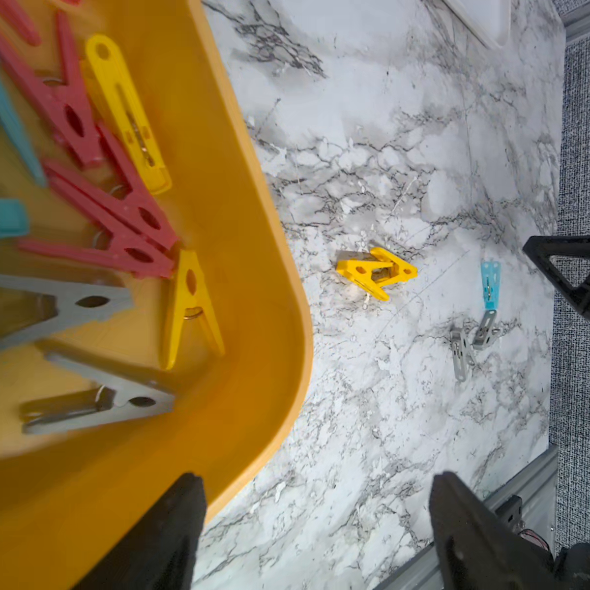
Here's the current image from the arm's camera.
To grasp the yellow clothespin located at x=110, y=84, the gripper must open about 0.6 in.
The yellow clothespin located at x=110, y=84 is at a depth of 5.0 in.
